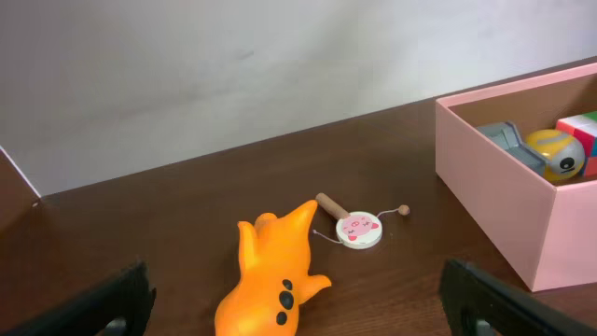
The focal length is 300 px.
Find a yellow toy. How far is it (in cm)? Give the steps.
Position in the image: (556, 145)
Edges: (547, 129), (571, 176)
Apparent size = √((571 − 547)² + (176 − 129)²) = 53 px
True size ≈ 5.4 cm
Distance from the camera = focal length × true size ÷ apparent size = 300 × 5.4 ÷ 53 = 30.6 cm
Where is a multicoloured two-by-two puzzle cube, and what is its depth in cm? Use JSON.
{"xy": [579, 125], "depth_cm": 32.8}
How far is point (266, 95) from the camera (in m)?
0.59
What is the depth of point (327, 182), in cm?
44.3
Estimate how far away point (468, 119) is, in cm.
35.8
